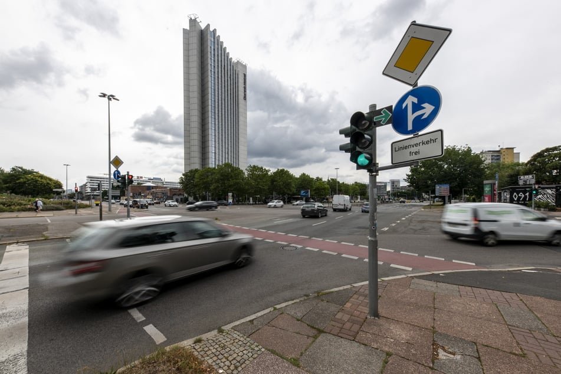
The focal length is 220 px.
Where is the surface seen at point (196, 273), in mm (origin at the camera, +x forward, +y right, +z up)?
(4871, -1866, -1925)

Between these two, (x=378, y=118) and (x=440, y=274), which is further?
(x=440, y=274)

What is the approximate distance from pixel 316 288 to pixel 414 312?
1.82 meters

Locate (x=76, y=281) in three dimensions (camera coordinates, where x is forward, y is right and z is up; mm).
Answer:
(3430, -3201, -1485)

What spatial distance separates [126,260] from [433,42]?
5.49 metres

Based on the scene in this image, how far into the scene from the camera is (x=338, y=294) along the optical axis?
14.0 ft

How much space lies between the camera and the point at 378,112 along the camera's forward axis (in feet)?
10.9

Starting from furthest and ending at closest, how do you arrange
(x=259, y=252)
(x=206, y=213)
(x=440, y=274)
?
(x=206, y=213) → (x=259, y=252) → (x=440, y=274)

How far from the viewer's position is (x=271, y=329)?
10.2 ft

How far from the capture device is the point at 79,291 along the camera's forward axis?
3432 mm

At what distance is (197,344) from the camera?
2793 mm

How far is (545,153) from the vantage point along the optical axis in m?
41.8

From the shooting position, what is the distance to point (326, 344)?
2.79m

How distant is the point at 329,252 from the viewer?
7.81 m

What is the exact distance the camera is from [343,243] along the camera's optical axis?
9.32 m

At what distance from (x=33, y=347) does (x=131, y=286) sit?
122 cm

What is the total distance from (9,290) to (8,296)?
42cm

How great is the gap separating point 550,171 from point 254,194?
61161 mm

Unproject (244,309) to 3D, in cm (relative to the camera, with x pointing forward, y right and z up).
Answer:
(375, -62, -210)

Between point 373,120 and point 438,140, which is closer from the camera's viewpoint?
point 438,140

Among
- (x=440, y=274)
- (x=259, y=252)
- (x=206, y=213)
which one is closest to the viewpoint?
(x=440, y=274)

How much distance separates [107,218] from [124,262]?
21283 mm
